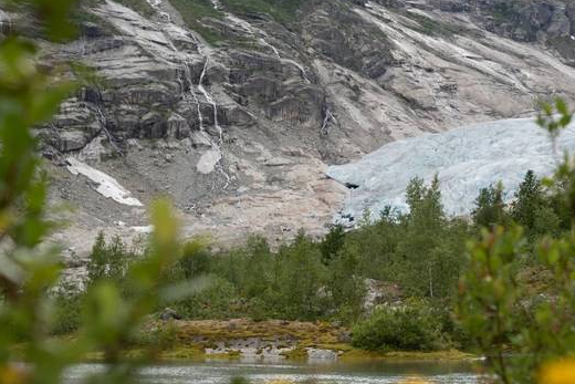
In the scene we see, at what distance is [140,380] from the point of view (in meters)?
3.58

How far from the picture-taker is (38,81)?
3.38 metres

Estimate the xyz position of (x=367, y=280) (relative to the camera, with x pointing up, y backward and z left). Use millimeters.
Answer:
(-8417, -73242, -7629)

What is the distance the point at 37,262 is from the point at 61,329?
59.8 metres

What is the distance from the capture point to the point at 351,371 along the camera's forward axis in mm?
34387

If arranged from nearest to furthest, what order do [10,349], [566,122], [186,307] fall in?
1. [10,349]
2. [566,122]
3. [186,307]

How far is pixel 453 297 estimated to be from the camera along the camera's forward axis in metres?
7.12

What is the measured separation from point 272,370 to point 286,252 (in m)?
39.0

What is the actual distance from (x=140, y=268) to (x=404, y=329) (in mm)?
48428

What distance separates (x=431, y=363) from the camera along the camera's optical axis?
1616 inches

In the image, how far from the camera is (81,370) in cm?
3098

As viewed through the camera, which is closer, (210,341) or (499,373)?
(499,373)

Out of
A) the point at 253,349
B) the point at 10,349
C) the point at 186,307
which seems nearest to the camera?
the point at 10,349

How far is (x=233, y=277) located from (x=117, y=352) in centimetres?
7572

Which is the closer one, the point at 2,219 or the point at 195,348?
the point at 2,219

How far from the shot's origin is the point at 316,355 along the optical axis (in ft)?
150

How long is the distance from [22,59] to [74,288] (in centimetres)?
6157

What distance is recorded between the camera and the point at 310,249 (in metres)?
68.2

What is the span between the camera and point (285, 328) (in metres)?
57.5

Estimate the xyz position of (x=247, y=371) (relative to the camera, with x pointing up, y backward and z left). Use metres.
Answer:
(-7.70, -33.30, 1.73)

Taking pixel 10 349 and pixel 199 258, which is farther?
pixel 199 258

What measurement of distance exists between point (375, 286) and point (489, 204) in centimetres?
1514

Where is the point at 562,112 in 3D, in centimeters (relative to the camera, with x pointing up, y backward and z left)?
(69, -658, -237)
